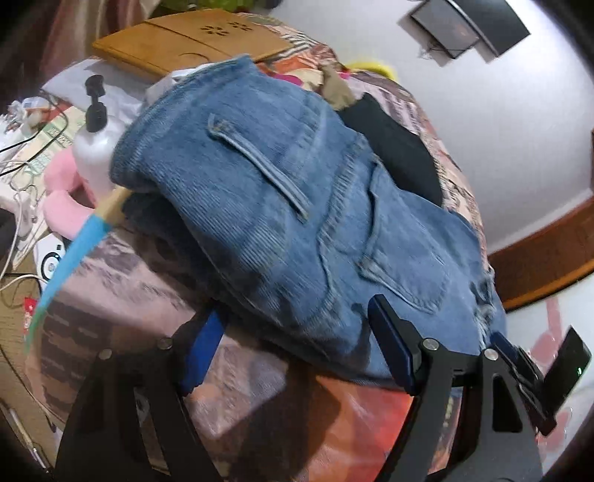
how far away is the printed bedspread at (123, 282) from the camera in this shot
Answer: 0.081 metres
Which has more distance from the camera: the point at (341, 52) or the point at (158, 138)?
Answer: the point at (341, 52)
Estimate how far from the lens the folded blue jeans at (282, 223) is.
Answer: 0.098 metres
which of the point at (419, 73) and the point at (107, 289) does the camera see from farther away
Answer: the point at (419, 73)
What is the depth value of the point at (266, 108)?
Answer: 0.110 metres
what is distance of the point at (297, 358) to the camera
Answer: 0.115 metres
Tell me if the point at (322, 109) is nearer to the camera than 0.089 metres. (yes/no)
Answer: no
